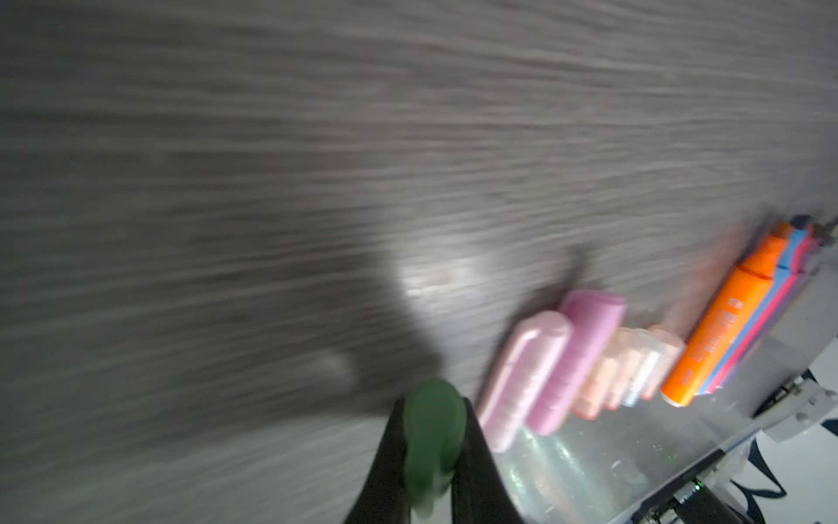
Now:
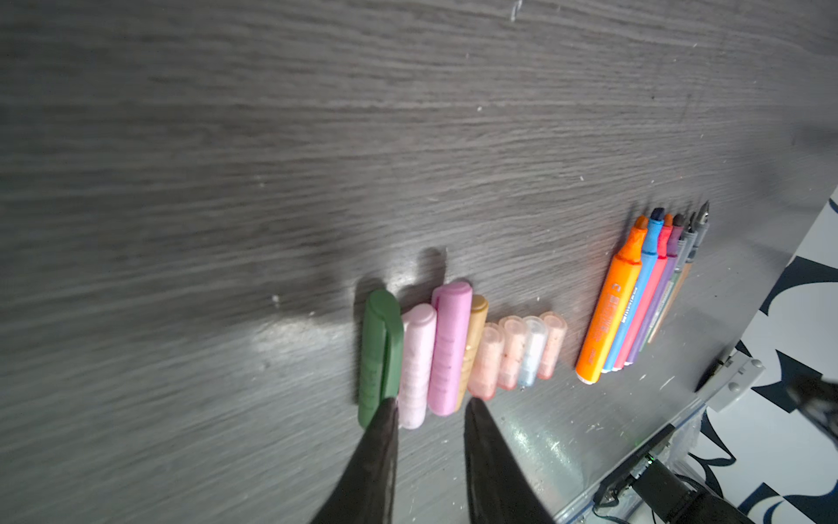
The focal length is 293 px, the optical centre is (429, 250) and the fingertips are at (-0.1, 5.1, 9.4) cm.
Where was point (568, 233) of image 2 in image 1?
[703, 238]
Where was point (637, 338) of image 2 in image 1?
[738, 361]
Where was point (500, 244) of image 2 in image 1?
[638, 245]
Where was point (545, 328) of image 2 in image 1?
[659, 344]
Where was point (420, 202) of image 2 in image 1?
[578, 188]
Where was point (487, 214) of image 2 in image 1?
[636, 209]
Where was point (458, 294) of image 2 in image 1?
[611, 303]
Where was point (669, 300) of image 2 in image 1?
[777, 321]
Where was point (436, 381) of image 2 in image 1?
[548, 399]
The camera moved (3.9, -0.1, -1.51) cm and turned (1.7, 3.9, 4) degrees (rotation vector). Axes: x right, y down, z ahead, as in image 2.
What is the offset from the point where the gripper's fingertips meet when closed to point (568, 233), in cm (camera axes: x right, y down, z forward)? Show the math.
In image 1: (703, 238)
Lens distortion: small
Without the rotation = (703, 238) rotated by (-1.7, -3.9, -4) degrees = (666, 230)
Disparity in x = 666 − 568 = 98 px
Pixels from centre = 666 − 429 = 237 px
Depth = (focal length × move right − pixels from centre × move ahead) / disparity = (293 × 3.9 − 237 × (-1.51)) / 98 = (1142.7 − (-357.87)) / 98 = 1500.57 / 98 = 15.3 cm
Right of the camera = (x − centre x) × depth / focal length = (568 − 429) × 15.3 / 293 = 7.3 cm
Down from the camera = (y − centre y) × depth / focal length = (233 − 250) × 15.3 / 293 = -0.9 cm
From the fingertips = (right, down, depth) − fingertips = (7.3, -0.9, 15.3) − (-0.1, 5.1, 9.4) = (7.4, -6.0, 5.9) cm
Between the fingers? no
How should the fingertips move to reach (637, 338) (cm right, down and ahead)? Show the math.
In image 1: (738, 361)
Lens distortion: small
Without the rotation = (738, 361) rotated by (-1.7, -3.9, -4) degrees = (708, 343)
Disparity in x = 708 − 637 = 71 px
Pixels from centre = 708 − 429 = 279 px
Depth = (focal length × move right − pixels from centre × move ahead) / disparity = (293 × 3.9 − 279 × (-1.51)) / 71 = (1142.7 − (-421.29)) / 71 = 1563.99 / 71 = 22.0 cm
Right of the camera ≈ 15.6 cm
Down from the camera ≈ 6.2 cm
From the fingertips = (right, down, depth) − fingertips = (15.6, 6.2, 22.0) − (-0.1, 5.1, 9.4) = (15.7, 1.1, 12.6) cm
Between the fingers? no
